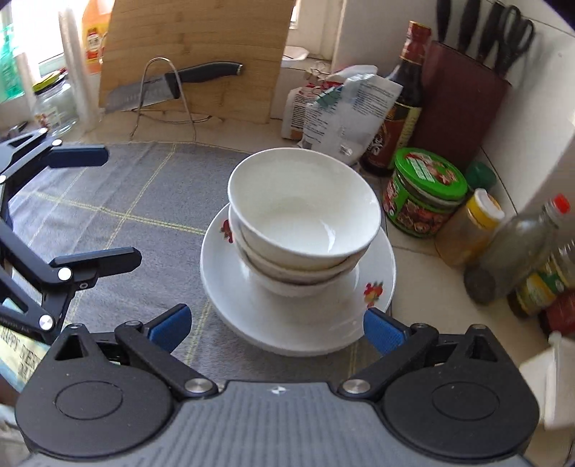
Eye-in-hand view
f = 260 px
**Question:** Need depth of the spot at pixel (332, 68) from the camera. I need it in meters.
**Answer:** Roughly 0.370 m from the viewpoint.

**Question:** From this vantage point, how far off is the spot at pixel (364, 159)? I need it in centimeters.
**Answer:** 37.3 cm, roughly.

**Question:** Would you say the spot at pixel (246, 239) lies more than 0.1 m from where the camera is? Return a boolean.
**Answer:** true

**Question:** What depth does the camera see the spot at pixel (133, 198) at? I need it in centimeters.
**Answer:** Somewhere near 31.6 cm.

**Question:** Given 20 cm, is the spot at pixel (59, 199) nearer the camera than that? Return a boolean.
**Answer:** false

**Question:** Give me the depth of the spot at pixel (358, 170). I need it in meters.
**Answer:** About 0.367 m.

